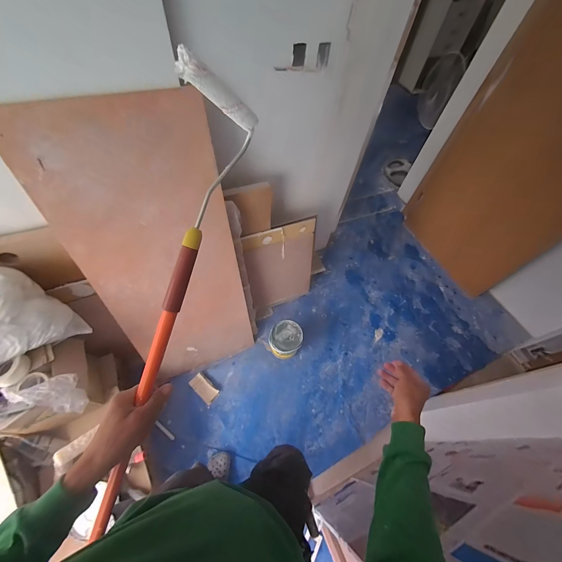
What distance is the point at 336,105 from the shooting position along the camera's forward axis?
1.057 meters

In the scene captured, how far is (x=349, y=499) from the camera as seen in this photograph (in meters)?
0.927

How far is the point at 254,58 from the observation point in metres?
0.778

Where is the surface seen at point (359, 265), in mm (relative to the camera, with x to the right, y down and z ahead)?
(564, -109, 1834)

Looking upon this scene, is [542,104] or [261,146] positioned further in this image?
[542,104]

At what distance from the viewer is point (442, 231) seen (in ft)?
5.893

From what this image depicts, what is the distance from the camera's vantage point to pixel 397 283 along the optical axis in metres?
1.770

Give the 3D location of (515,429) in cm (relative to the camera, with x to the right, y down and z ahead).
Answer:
(68.9, 43.6, 75.5)

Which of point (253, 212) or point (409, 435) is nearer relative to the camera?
point (409, 435)

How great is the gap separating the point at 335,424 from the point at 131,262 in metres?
1.213

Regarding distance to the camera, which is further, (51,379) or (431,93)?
(431,93)

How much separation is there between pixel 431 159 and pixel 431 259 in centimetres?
75.8

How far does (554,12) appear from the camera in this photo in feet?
3.646

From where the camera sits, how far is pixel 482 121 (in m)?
1.470

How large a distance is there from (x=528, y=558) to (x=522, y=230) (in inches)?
60.59

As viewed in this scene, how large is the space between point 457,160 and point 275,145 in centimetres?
130.1

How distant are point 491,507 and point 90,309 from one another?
1.401m

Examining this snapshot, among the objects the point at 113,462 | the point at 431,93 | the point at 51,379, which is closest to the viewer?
the point at 113,462

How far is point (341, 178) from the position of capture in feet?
4.487

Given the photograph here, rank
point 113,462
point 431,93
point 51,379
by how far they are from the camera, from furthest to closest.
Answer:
point 431,93, point 51,379, point 113,462

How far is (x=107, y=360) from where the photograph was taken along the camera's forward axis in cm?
118.8

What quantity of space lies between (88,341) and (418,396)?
4.127ft

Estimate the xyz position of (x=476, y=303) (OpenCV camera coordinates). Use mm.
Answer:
(1278, 146, 1676)
